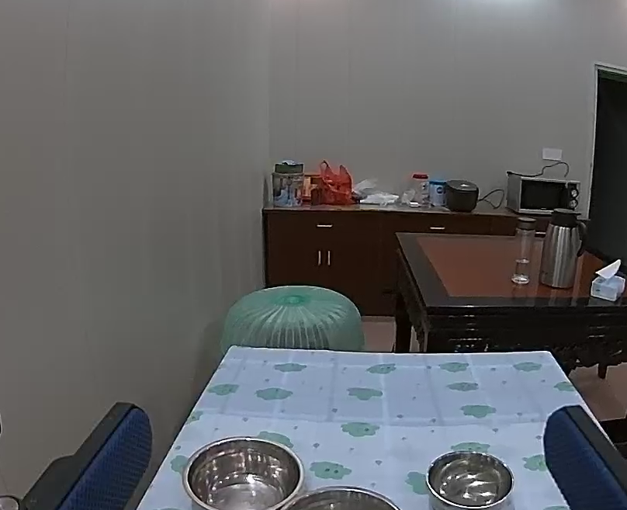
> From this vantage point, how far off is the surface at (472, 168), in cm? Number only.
342.3
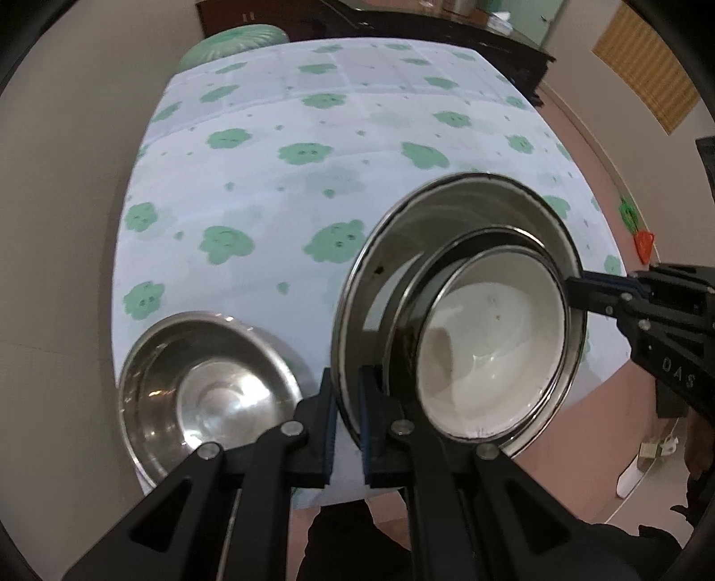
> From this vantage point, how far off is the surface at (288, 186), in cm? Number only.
29.3
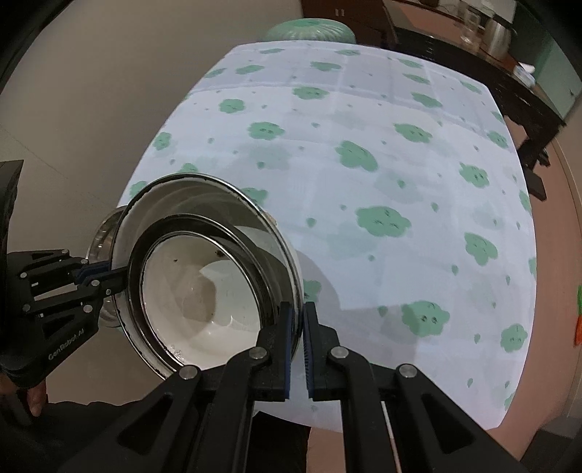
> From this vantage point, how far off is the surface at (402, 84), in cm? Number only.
33.6
